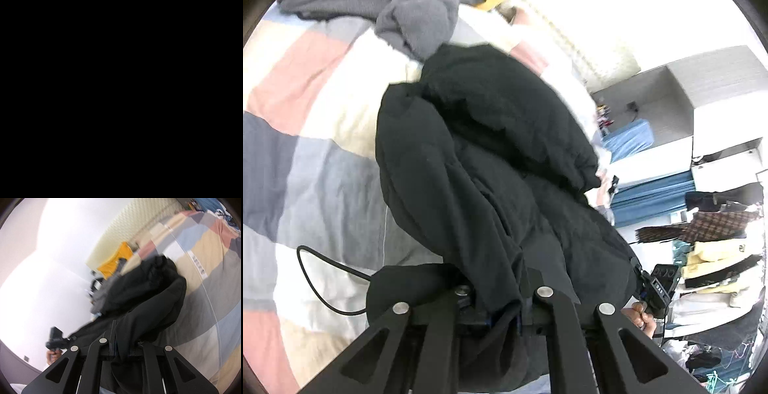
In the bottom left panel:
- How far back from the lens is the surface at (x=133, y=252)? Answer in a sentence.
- The surface at (x=133, y=252) lies at roughly 1.2 m from the camera.
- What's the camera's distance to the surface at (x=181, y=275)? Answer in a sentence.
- The z-distance from the camera to the surface at (x=181, y=275) is 0.3 m.
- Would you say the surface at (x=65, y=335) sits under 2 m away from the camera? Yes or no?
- yes
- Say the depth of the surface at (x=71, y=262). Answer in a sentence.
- The camera is separated from the surface at (x=71, y=262) by 1.6 m.
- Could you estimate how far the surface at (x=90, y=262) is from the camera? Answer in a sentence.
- The surface at (x=90, y=262) appears at a camera distance of 1.5 m.
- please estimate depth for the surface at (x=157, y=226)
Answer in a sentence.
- The distance between the lens and the surface at (x=157, y=226) is 0.7 m.
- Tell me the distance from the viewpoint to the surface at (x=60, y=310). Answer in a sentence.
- Seen from the camera, the surface at (x=60, y=310) lies at a depth of 1.4 m.
